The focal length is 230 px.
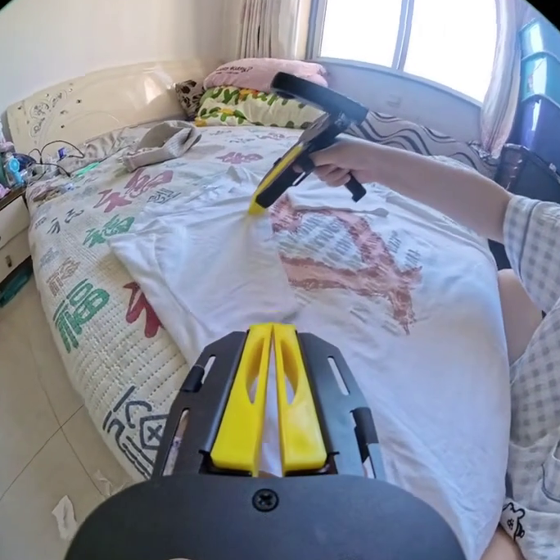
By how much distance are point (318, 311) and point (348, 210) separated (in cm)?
27.9

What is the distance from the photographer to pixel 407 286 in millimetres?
308

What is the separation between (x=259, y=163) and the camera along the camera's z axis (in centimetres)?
64.1

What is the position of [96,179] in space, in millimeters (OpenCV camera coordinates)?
(-642, -390, 630)

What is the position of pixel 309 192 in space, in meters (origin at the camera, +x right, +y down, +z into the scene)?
(0.066, -0.193, 0.492)

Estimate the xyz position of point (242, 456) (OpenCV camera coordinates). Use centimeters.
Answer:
(-1.1, 5.0, 5.3)

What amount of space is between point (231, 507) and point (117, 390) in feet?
0.69

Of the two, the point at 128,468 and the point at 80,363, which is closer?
the point at 128,468

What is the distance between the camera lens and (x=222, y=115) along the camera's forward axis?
1.30 m

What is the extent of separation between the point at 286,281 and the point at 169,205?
1.016ft

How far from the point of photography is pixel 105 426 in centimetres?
15.7

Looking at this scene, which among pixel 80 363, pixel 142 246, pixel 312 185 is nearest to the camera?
pixel 80 363

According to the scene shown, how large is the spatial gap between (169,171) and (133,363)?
56.8 cm

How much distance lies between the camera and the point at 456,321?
267 mm

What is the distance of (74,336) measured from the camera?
0.712 feet

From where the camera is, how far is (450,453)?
0.445ft

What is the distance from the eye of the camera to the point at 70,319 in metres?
0.23

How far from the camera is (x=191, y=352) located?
208 mm

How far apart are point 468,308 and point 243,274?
13.64 inches

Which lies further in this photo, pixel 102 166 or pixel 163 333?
pixel 102 166

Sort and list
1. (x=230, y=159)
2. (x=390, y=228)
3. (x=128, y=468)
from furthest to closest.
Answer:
(x=230, y=159)
(x=390, y=228)
(x=128, y=468)

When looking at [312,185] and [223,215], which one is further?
[312,185]

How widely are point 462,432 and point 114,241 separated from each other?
568 millimetres
